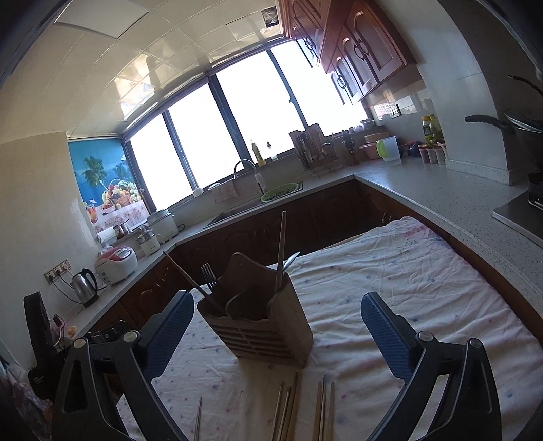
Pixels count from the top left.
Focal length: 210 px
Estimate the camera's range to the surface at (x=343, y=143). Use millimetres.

about 1494 millimetres

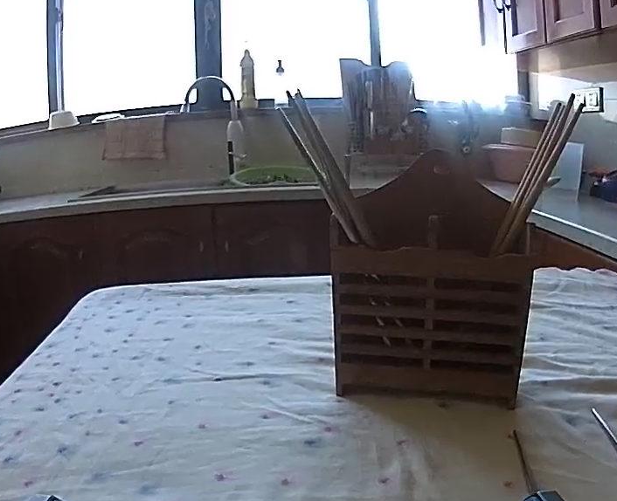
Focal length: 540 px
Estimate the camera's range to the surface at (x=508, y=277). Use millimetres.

about 357 millimetres

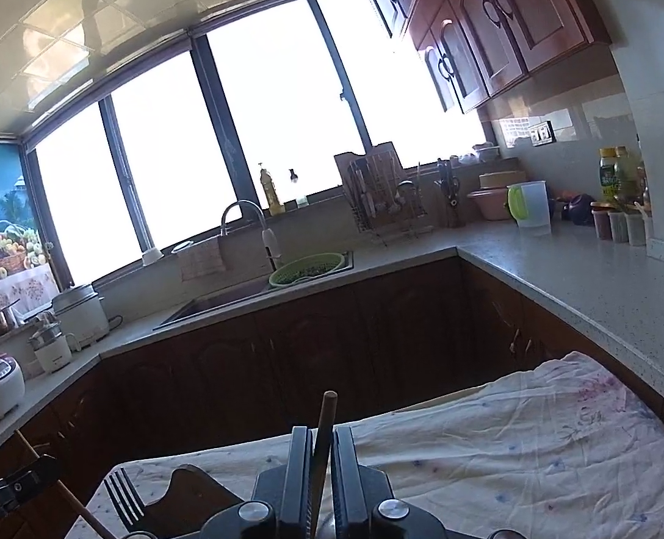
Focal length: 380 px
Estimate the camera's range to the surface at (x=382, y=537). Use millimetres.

about 64 millimetres

